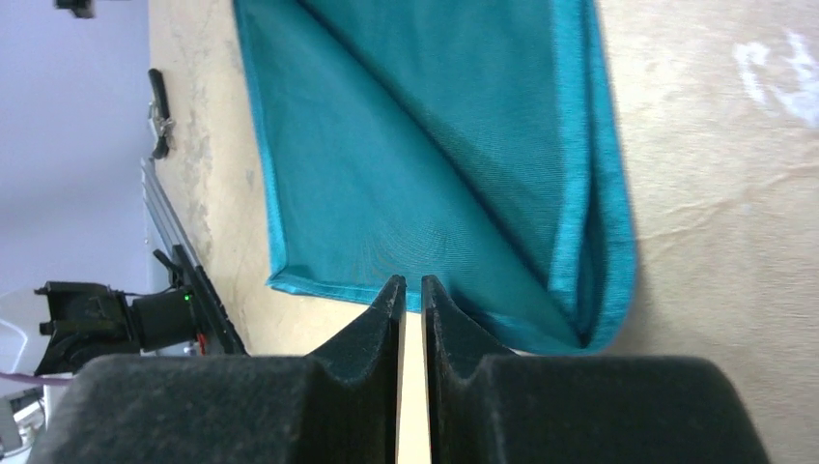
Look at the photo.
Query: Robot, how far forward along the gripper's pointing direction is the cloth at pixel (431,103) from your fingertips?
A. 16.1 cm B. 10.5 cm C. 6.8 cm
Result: C.
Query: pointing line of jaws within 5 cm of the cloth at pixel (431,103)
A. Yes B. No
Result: A.
